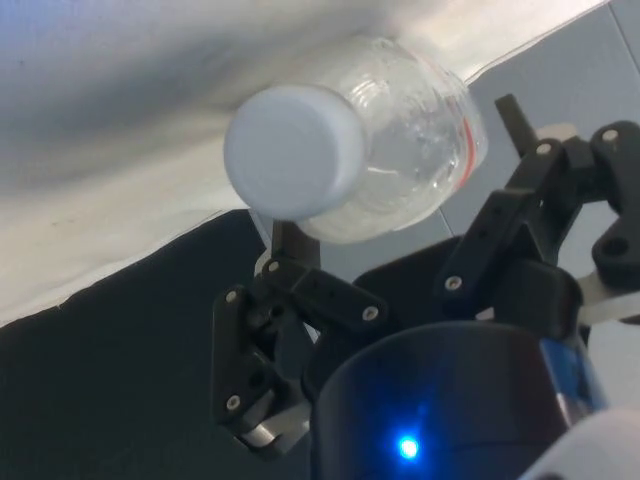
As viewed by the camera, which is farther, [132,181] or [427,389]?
[132,181]

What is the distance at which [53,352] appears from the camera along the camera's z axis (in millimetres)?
841

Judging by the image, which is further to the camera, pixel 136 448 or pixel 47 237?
pixel 136 448

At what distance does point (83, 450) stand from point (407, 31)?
0.83m

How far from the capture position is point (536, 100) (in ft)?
3.05

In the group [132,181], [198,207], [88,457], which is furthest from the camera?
[88,457]

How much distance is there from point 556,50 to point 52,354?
33.24 inches

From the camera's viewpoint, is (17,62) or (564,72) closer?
(17,62)

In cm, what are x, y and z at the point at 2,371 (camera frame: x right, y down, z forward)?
(-42.7, 16.2, 82.0)

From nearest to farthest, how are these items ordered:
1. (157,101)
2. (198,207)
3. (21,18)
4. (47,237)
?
(21,18), (157,101), (47,237), (198,207)

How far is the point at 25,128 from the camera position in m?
0.14

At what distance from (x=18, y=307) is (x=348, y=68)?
1.791ft

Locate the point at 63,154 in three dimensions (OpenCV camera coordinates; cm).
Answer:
(-7.3, -2.7, 17.3)

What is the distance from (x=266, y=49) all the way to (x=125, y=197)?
0.497 feet

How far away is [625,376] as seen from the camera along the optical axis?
94.6 centimetres

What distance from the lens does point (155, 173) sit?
0.873 ft

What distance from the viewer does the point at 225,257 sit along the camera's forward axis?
3.137 ft

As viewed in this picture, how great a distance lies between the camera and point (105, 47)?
4.55 inches

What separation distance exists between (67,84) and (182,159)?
138 mm

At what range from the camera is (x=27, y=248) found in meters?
0.31

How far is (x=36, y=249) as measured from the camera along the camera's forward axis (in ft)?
1.06

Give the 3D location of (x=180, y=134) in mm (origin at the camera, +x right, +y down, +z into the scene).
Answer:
(-50, -41, 214)
